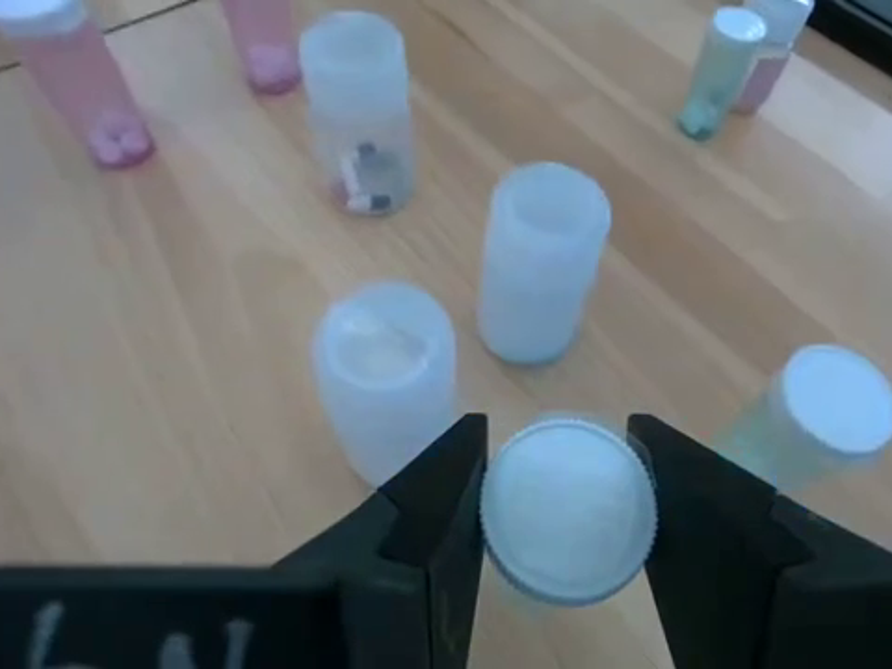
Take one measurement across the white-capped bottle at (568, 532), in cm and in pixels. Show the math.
True size ≈ 2.6 cm
Opposite edges: (568, 417), (568, 604)
Size in the image = 604 - 417 = 187 px
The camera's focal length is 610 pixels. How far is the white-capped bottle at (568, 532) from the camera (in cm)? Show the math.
Distance from the camera = focal length * true size / size in the image = 610 * 2.6 / 187 = 8.5 cm
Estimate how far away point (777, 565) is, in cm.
6.1
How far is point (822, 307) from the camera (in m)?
0.273
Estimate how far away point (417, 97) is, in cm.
26.5
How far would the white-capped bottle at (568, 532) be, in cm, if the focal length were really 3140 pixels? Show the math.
Distance from the camera = focal length * true size / size in the image = 3140 * 2.6 / 187 = 43.7 cm
